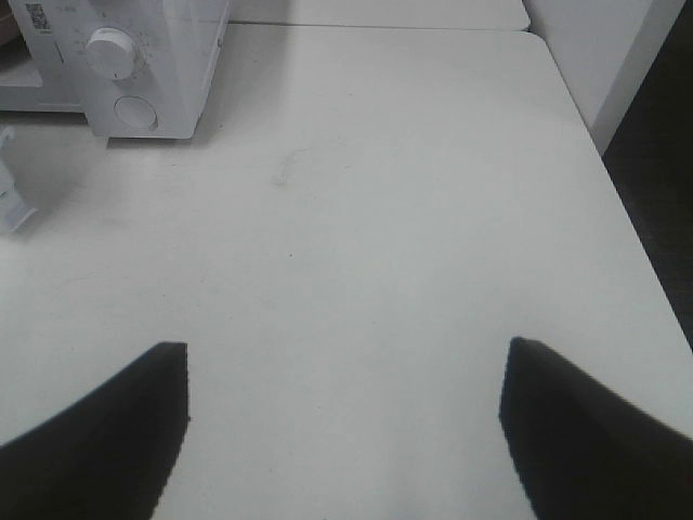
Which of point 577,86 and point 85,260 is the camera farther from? Point 577,86, by depth.
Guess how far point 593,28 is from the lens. 57.5 cm from the camera.
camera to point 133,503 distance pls Estimated at 9.2 cm.
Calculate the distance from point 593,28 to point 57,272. approx 56.6 cm
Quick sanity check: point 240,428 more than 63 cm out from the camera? No
